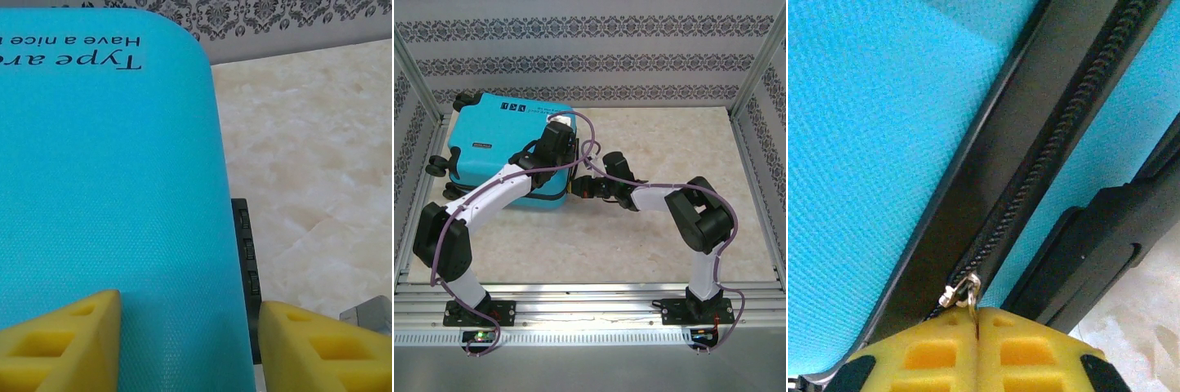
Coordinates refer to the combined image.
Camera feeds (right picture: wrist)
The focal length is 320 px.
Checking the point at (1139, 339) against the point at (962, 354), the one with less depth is the point at (962, 354).
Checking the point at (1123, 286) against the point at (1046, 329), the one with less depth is the point at (1046, 329).
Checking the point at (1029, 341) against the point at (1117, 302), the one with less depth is the point at (1029, 341).
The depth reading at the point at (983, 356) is 63 millimetres.
